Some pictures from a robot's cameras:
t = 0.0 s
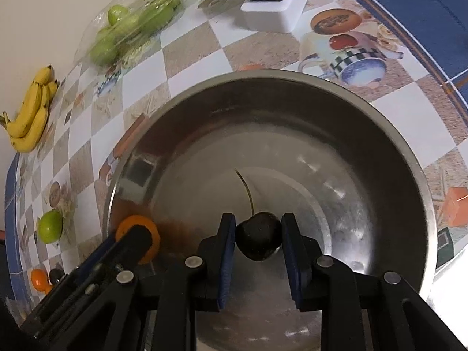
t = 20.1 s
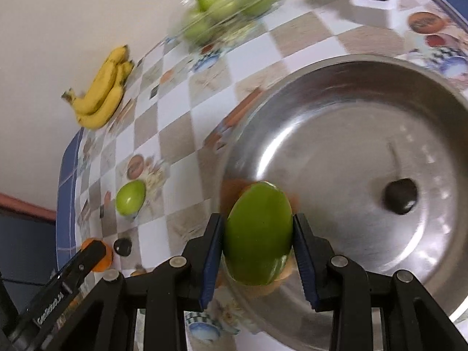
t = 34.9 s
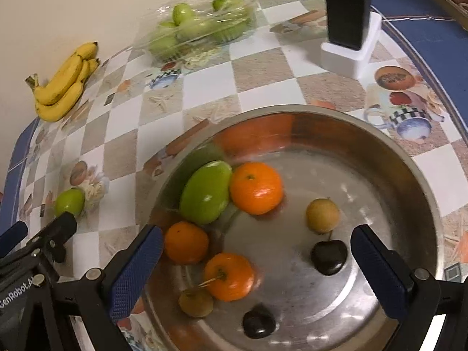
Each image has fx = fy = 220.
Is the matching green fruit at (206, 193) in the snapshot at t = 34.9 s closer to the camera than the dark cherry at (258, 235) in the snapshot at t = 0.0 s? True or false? False.
